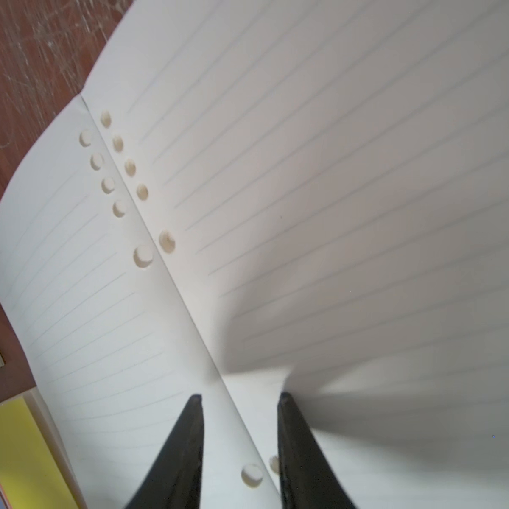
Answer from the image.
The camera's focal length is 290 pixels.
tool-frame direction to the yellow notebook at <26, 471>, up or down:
down
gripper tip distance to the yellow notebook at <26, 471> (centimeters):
23.2
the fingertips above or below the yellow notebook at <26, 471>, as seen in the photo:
above
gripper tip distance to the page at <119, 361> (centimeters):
7.2
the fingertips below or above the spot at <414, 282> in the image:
below
